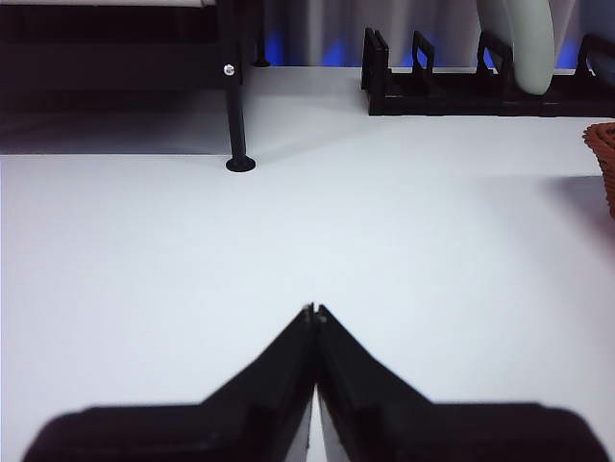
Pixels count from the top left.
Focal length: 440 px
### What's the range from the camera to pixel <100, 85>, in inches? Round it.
14 inches

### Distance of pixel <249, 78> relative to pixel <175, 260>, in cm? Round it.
44 centimetres

